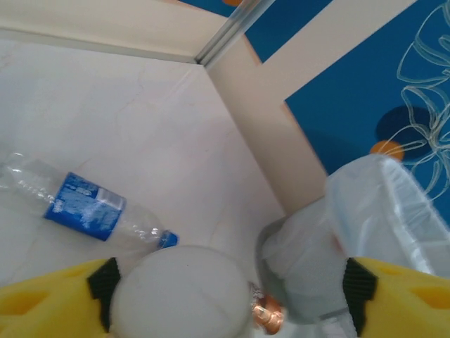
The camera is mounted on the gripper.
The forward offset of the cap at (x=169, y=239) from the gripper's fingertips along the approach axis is 23.8cm.
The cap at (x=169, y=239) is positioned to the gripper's left.
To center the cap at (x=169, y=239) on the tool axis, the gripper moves 8.2cm left and 18.7cm down.
